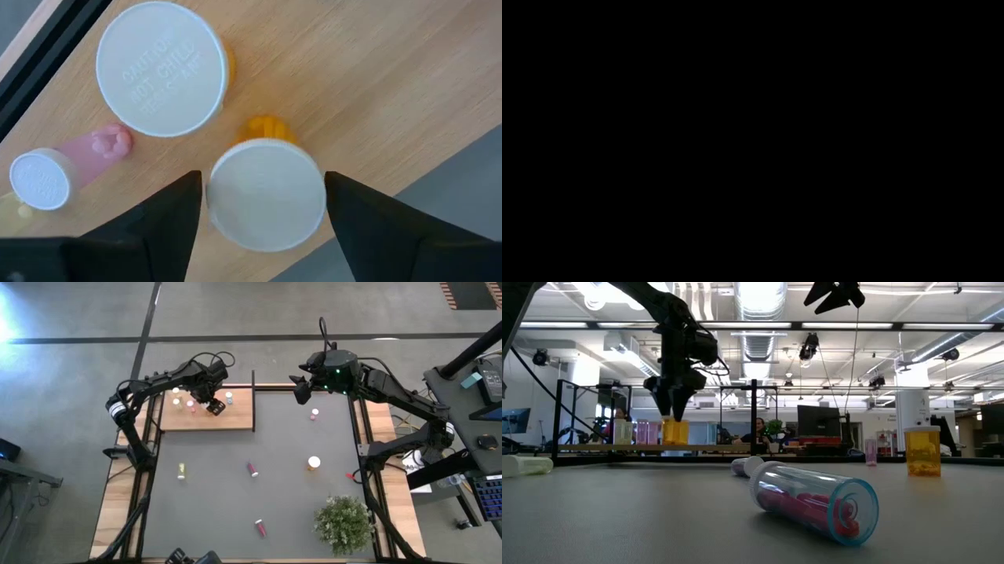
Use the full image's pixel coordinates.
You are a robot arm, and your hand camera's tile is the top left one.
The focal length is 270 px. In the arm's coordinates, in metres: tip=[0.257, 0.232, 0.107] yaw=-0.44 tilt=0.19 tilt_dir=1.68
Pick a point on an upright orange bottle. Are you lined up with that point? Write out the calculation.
Upright orange bottle: at (264, 192)
Where the gripper would land: (264, 182)
Gap right in the picture ≈ 0.000 m
Gap up in the picture ≈ 0.001 m
Picture right, in the arm's axes = (cos(yaw), sin(yaw)) = (cos(-0.44), sin(-0.44)) = (0.905, -0.426)
Picture up, in the arm's axes = (-sin(yaw), cos(yaw)) = (0.426, 0.905)
Move = gap right * picture right + gap up * picture up = 0.000 * (0.905, -0.426) + 0.001 * (0.426, 0.905) = (0.000, 0.001) m
New position = tip + move = (0.257, 0.232) + (0.000, 0.001) = (0.257, 0.233) m
Length of the move = sqrt(0.000^2 + 0.001^2) = 0.001 m
Lined up (within 0.02 m)? 0.001 < 0.02, so yes
